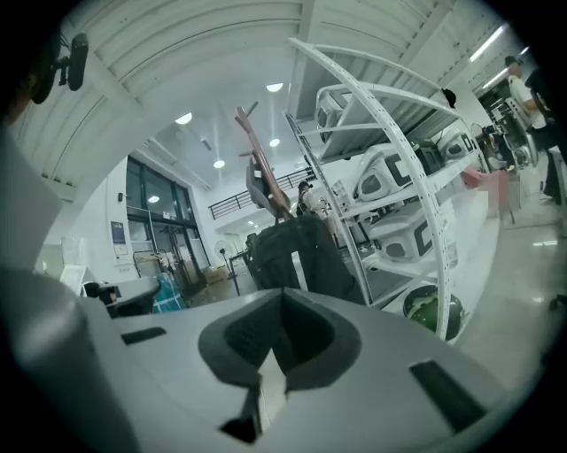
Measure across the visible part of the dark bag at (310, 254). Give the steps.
Physical size: about 20.8 cm
Edge pixels: (306, 285), (317, 216)
Apparent size = sqrt((317 - 306)^2 + (285 - 216)^2) = 70 px
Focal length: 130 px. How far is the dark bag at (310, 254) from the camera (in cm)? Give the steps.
Depth = focal length * physical size / apparent size = 130 * 20.8 / 70 = 38.6 cm
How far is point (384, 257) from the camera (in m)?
0.655
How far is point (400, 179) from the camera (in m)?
0.453
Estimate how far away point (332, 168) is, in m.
4.857
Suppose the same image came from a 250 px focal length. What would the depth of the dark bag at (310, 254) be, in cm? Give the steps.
Depth = focal length * physical size / apparent size = 250 * 20.8 / 70 = 74.3 cm
